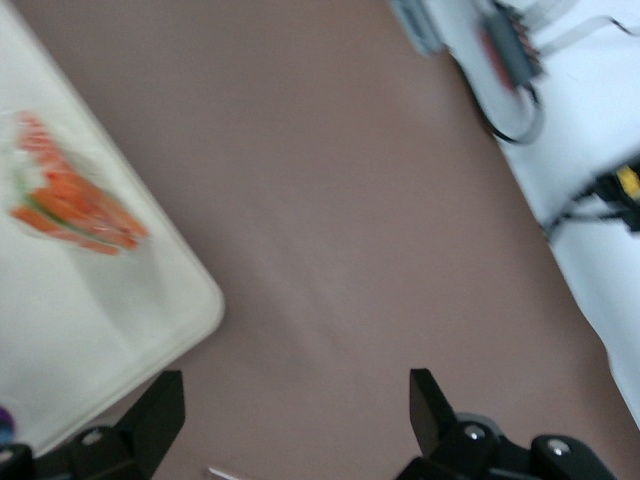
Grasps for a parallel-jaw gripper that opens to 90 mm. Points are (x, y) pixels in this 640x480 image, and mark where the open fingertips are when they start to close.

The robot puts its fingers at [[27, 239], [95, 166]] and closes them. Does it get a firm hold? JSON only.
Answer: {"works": true}

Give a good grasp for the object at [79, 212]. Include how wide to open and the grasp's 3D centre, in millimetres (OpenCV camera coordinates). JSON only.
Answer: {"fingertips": [[23, 238], [100, 171]], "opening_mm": 86, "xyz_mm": [-232, -32, 340]}

